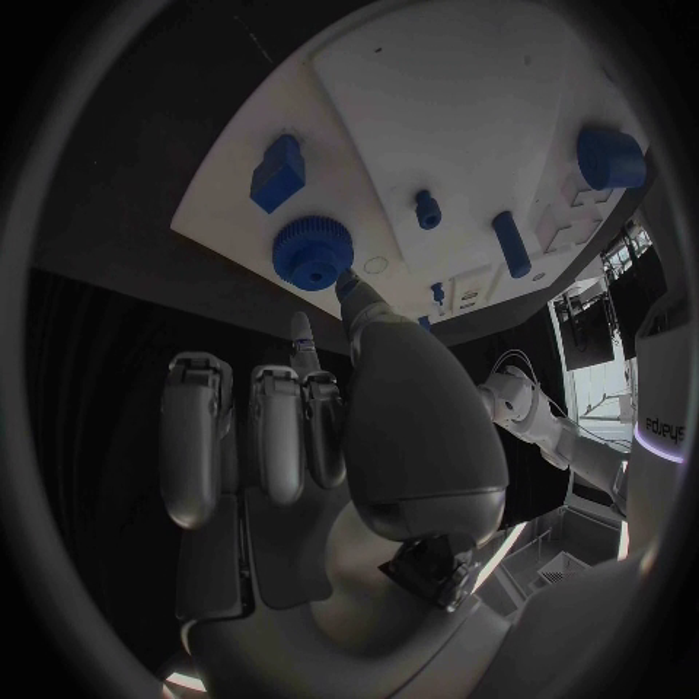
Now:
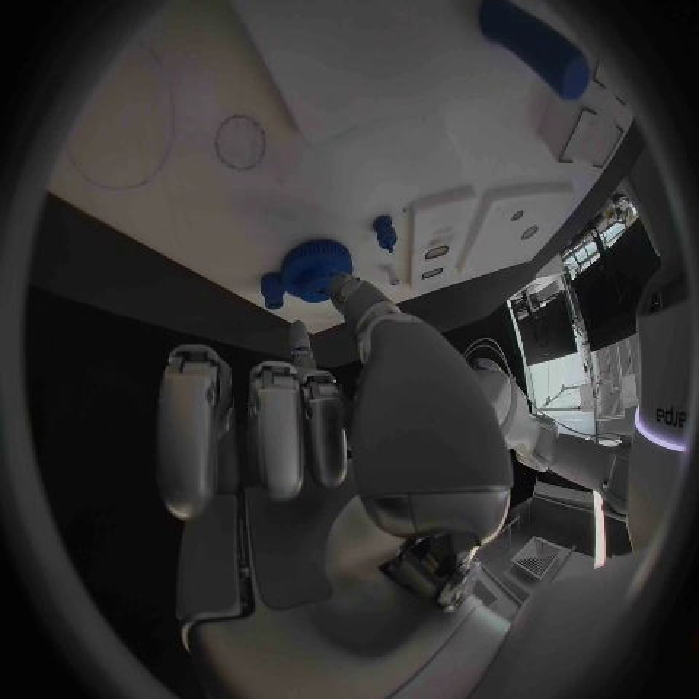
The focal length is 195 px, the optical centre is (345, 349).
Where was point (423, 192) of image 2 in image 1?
[463, 270]
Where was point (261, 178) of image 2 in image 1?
[382, 273]
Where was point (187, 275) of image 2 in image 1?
[316, 310]
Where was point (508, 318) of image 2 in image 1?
[549, 321]
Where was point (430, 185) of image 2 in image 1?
[467, 267]
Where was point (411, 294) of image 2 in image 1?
[455, 314]
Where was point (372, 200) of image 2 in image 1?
[434, 277]
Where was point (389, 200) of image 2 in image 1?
[444, 276]
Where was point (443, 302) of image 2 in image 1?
[480, 316]
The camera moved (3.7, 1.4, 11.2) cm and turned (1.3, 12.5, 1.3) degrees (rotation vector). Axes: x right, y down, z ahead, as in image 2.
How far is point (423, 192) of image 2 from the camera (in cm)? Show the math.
Same point in image 1: (463, 270)
Lens distortion: too large to triangulate
Depth ≈ 10.9 cm
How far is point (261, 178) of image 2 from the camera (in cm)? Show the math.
Same point in image 1: (382, 273)
Lens distortion: too large to triangulate
Depth ≈ 8.0 cm
